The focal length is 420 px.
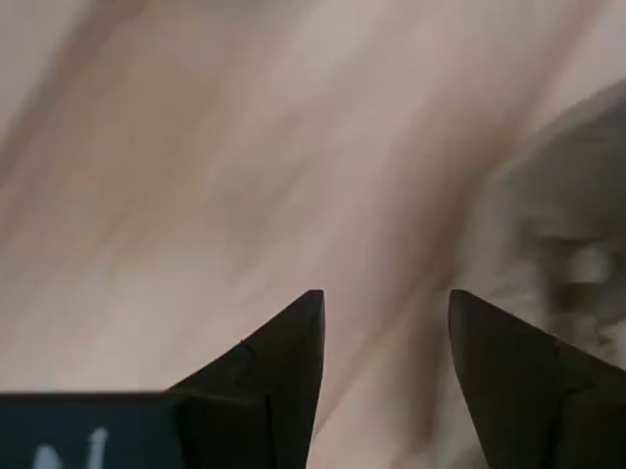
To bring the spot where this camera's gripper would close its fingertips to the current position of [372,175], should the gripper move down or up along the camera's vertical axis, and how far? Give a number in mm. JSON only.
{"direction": "up", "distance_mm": 42}

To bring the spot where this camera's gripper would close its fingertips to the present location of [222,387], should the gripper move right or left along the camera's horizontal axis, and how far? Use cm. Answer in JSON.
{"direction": "left", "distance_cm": 3.3}

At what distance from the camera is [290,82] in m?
0.138

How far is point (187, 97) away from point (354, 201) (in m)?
0.066

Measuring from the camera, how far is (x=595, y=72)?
0.577ft

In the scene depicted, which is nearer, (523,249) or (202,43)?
(202,43)

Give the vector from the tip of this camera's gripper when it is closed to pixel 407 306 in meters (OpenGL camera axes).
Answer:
(0.021, -0.011, -0.071)

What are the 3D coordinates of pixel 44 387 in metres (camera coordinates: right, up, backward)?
(-0.085, -0.049, -0.141)

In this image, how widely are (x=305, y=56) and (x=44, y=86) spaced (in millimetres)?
74

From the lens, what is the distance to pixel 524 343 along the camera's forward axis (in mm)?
71

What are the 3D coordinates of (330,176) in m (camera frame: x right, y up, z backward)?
(0.007, 0.021, -0.151)

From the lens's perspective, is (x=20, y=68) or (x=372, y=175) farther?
(x=372, y=175)

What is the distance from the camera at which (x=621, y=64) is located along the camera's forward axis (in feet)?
0.588

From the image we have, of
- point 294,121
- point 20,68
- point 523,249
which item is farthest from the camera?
point 523,249

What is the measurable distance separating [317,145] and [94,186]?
70 millimetres

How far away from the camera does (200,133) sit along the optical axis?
134 millimetres

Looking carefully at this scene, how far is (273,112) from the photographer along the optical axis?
0.139 m

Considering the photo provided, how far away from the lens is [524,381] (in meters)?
0.066

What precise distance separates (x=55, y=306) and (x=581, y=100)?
0.715ft

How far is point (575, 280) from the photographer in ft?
0.569

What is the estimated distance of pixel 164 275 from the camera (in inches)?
5.63

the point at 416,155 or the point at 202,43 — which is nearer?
the point at 202,43

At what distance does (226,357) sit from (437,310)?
135mm

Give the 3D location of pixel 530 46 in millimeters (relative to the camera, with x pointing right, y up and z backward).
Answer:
(87, 76, -162)

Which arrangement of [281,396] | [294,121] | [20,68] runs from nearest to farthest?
[281,396] < [20,68] < [294,121]

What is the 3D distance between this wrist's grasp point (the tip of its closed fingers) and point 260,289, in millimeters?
61

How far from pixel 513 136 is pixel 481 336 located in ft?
0.394
